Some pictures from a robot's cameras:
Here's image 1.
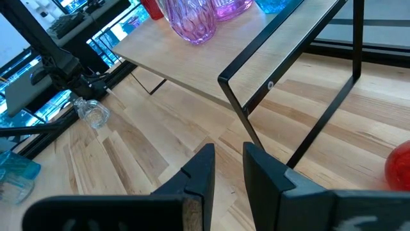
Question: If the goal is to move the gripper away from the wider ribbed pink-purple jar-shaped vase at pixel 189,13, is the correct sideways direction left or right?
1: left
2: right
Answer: 2

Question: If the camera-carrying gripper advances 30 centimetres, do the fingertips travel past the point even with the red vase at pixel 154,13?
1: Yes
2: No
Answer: 2

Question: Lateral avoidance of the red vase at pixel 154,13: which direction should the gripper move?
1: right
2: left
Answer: 1

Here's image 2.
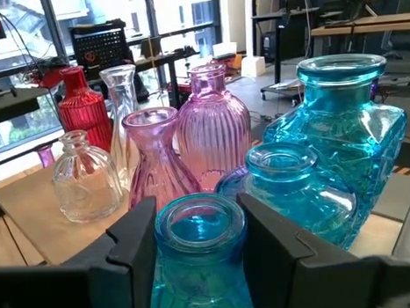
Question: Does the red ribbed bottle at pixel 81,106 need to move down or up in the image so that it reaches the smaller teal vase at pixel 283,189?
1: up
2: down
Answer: 2

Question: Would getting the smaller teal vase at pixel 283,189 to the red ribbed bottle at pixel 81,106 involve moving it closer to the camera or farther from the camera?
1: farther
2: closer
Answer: 1

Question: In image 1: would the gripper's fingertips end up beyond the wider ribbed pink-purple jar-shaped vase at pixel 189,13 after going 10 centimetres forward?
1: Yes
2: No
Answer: 2

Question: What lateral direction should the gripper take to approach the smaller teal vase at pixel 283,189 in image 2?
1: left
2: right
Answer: 2

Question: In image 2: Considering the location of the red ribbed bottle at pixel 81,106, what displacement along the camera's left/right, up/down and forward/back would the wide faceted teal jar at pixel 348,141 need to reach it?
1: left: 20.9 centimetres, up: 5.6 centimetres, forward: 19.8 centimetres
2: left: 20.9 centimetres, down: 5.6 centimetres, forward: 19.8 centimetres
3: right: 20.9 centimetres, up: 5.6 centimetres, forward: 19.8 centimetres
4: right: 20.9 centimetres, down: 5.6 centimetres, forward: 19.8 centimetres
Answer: 1

